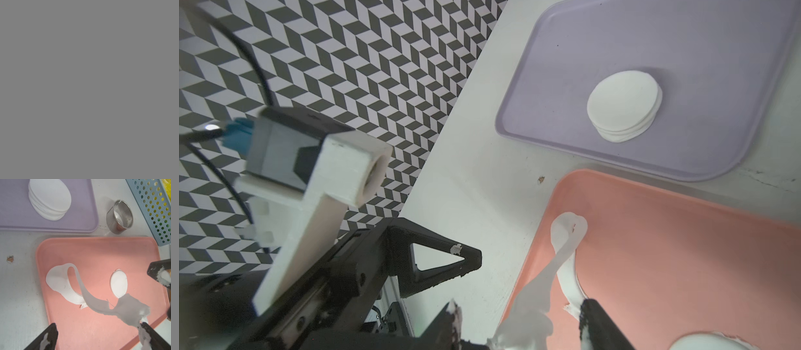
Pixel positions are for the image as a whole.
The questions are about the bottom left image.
Relative to where the jaws point in the wrist view, the blue basket at (162, 223) is 7 cm up.
Relative to where the jaws point in the wrist view, the pink board at (97, 253) is 1 cm up.
Relative to where the jaws point in the wrist view, the stacked wrappers at (50, 198) is 12 cm up.
To grasp the cut wrapper at (118, 283), the jaws have to slide right.
The gripper's remaining advance to be level with the pink board at (97, 253) is 18 cm.
